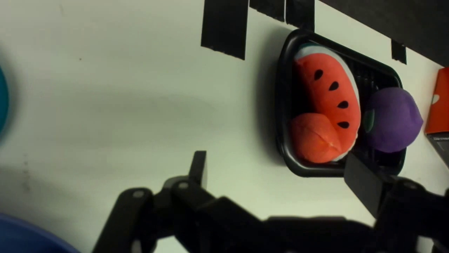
Query: Order the purple plush at (393,121) and the watermelon-slice plush at (338,91) by distance to the camera: which is closest?
Result: The watermelon-slice plush.
Query: How far does the black tray at (285,105) lie from the point of view of this shot?
Result: Around 24.7 cm.
Query: I'm about to grab the red-orange round plush at (312,138). How wide is it?
Result: Around 4.3 cm.
Query: Can you measure the red-orange round plush at (312,138) to the black tray at (285,105)?
Result: Around 4.1 cm.
